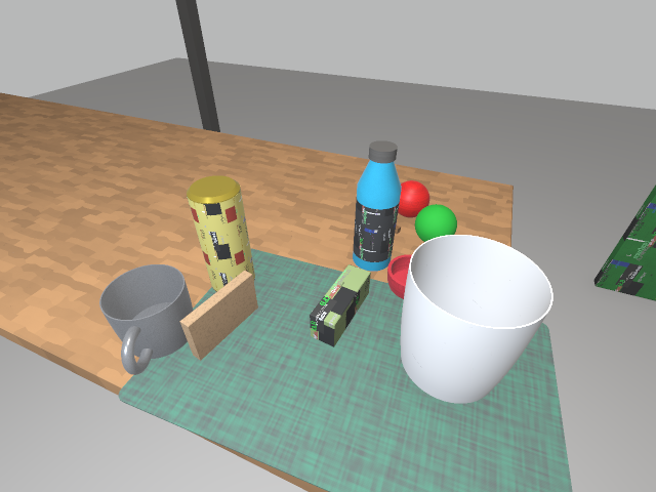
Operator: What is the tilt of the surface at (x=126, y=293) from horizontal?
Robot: around 88°
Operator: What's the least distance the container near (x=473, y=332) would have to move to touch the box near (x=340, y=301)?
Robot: around 2.1 inches
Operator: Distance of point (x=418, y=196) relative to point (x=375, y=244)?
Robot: around 5.3 inches
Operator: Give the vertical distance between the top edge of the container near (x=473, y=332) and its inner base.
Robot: around 4.2 inches
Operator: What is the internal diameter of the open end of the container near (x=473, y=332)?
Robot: around 4.2 inches
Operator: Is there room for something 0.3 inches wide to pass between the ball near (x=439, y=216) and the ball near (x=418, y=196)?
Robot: yep
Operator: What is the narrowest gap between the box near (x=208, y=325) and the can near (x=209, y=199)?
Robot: around 0.8 inches
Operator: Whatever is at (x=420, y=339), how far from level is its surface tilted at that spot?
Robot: around 87°
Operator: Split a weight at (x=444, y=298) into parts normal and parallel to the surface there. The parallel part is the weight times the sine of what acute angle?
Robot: around 84°
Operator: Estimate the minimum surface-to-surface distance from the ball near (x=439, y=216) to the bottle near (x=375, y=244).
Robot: around 1.8 inches
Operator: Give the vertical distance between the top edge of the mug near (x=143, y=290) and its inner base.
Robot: around 2.1 inches
